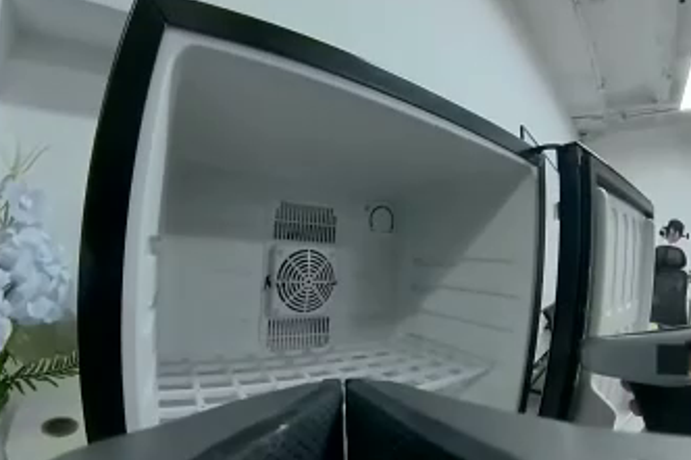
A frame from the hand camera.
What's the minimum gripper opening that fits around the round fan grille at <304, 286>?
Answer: 8.0 centimeters or so.
